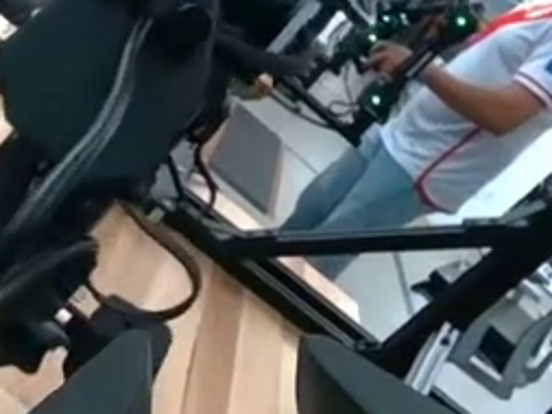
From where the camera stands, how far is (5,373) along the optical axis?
42.3 cm

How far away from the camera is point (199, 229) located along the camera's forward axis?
0.755m

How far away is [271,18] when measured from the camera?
309 mm

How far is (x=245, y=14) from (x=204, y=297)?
42.3cm

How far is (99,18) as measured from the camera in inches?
9.01

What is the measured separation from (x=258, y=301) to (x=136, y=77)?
554 mm

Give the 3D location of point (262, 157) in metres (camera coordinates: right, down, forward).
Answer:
(-0.086, -0.265, 3.924)

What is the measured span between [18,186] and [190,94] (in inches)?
2.85

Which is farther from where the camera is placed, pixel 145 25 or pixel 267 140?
pixel 267 140

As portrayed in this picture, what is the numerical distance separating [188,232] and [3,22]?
1.128 feet

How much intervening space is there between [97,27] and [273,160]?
372.0cm

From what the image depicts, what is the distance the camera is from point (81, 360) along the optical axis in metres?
0.306

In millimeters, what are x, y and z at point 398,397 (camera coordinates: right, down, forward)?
(14, 22, 84)

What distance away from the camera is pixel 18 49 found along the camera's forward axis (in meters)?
0.222

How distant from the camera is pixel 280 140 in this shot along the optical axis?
4.039 metres

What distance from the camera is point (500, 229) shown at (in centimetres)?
74.6

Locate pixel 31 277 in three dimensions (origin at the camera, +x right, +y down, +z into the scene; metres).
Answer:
(-0.089, 0.026, 0.247)

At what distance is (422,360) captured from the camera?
78.4 centimetres

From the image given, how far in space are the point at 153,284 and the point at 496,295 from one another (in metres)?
0.366
